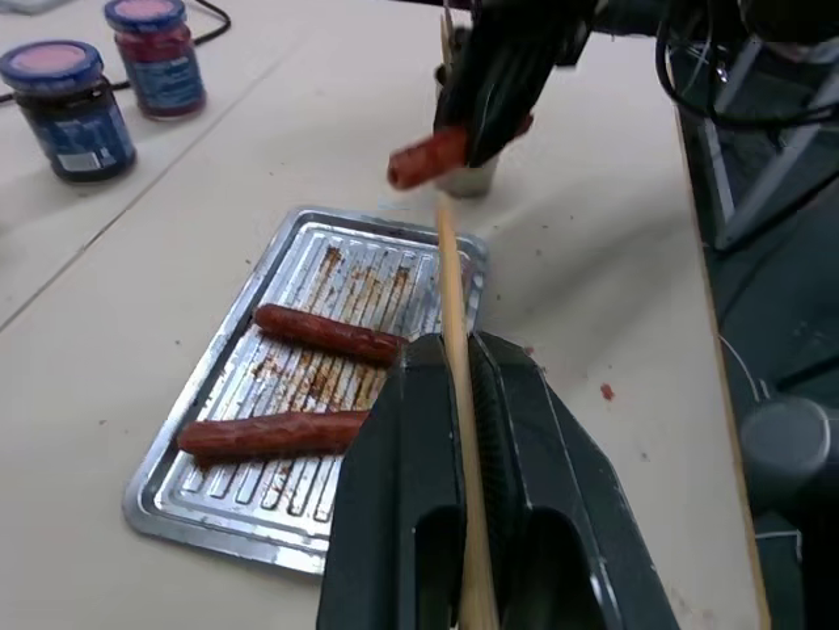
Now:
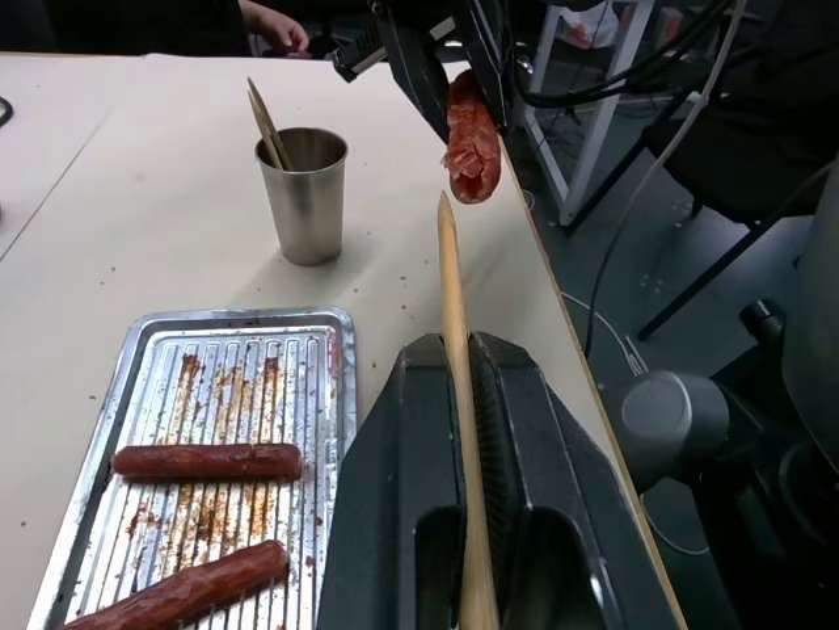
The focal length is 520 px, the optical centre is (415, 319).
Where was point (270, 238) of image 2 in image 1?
hidden
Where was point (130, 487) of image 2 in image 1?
[262, 339]
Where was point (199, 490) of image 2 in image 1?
[318, 357]
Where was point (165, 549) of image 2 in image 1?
[281, 395]
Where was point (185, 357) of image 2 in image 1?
[329, 248]
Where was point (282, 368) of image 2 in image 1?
[412, 277]
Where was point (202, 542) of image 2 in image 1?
[312, 399]
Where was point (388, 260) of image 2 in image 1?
[534, 209]
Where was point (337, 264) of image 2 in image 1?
[484, 201]
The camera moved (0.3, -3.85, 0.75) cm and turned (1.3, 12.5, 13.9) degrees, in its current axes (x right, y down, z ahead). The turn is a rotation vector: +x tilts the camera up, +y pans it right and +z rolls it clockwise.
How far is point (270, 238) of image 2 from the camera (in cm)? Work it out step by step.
Match in image 1: hidden, so can't triangulate
Depth ≈ 40.5 cm
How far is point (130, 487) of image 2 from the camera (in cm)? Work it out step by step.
Match in image 1: (262, 339)
Lens distortion: small
With the camera's turn undone = (262, 339) rotated by (-1.3, -12.5, -13.9) degrees = (141, 407)
Shift in y = 407 - 487 = -80 px
Pixels from centre = 407 - 319 = 88 px
Depth = (focal length × move down - pixels from centre × move ahead) / shift = (520 × (-3.85) - 88 × 0.75) / (-80) = (-2002 - 66) / (-80) = -2068 / (-80) = 25.9 cm
